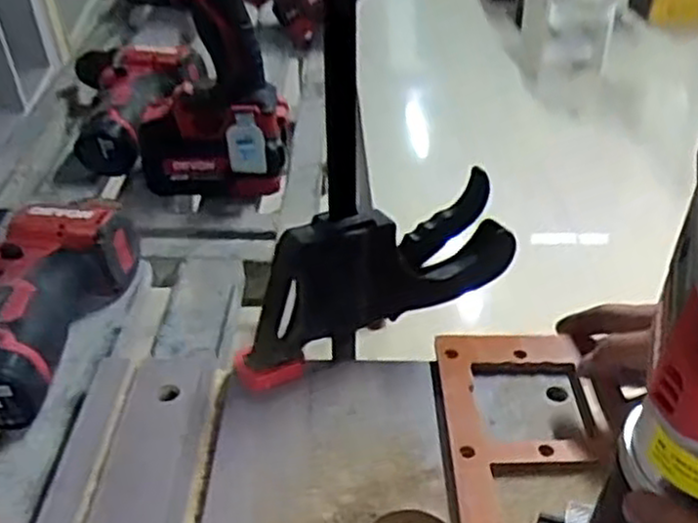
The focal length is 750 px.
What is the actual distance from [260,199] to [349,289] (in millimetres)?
251

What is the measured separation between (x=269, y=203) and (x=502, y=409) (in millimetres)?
324

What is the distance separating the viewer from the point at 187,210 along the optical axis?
2.227 ft

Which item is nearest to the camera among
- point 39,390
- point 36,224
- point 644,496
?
point 644,496

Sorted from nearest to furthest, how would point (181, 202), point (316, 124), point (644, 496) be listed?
point (644, 496) → point (181, 202) → point (316, 124)

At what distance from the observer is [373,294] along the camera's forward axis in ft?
1.58

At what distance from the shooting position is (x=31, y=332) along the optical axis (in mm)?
484

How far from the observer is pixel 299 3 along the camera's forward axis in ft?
3.24

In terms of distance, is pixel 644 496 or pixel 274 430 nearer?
pixel 644 496

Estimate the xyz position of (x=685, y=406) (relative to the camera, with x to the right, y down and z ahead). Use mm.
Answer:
(105, 45, 218)

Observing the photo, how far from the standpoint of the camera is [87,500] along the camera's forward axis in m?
0.40

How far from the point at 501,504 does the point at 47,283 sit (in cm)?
33.1

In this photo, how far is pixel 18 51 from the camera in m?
2.35

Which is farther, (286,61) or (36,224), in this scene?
(286,61)

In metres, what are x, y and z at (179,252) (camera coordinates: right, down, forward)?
(-0.130, -0.003, 0.622)

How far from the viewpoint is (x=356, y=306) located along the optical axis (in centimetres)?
48.0

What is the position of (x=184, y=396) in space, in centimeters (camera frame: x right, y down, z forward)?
(-9.7, 8.4, 46.5)

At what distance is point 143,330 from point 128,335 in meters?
0.01

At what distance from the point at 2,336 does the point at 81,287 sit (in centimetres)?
9.0

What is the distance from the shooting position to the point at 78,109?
0.87m

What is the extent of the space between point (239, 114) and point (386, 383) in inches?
11.24

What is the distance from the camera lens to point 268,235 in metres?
0.65

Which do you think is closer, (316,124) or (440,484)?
(440,484)
